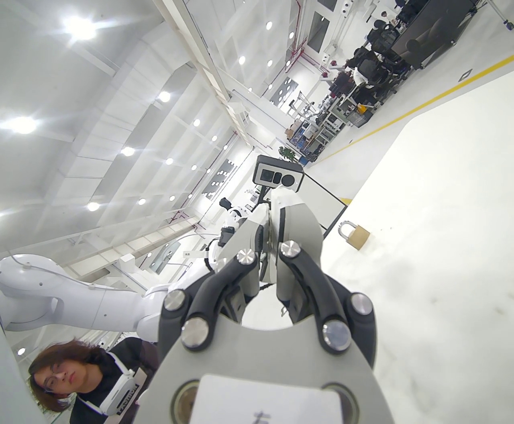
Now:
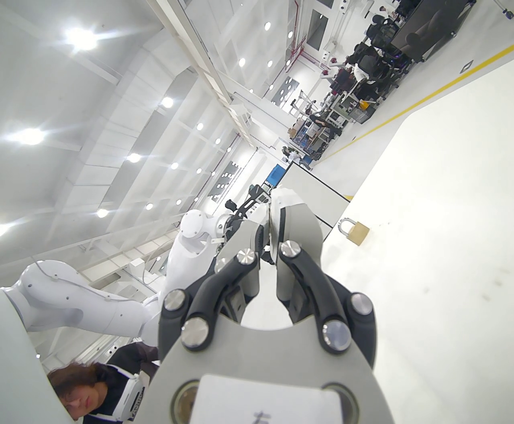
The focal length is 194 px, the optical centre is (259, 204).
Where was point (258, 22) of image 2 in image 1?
[260, 21]
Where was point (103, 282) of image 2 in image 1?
[92, 277]
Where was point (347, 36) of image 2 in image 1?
[348, 40]
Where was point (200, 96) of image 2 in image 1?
[198, 92]
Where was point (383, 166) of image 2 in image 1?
[384, 169]
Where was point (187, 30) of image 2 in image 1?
[188, 24]
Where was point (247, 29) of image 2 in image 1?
[249, 26]
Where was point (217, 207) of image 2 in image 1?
[211, 205]
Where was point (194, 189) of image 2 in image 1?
[189, 186]
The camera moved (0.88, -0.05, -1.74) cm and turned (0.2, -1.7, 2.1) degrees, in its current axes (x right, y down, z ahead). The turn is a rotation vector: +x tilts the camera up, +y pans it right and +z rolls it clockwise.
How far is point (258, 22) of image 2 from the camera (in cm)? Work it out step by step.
In image 1: (260, 21)
Lens distortion: too large to triangulate
Depth by eye ≈ 410.5 cm
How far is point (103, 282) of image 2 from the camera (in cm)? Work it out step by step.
In image 1: (92, 277)
Lens distortion: too large to triangulate
Depth by eye ≈ 430.5 cm
